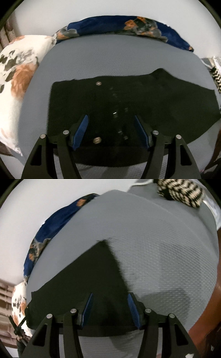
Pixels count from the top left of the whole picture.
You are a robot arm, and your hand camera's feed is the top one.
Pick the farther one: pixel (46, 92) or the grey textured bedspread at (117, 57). the grey textured bedspread at (117, 57)
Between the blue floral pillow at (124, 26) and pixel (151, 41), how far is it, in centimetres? around 17.9 centimeters
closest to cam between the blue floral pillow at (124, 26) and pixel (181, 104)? pixel (181, 104)
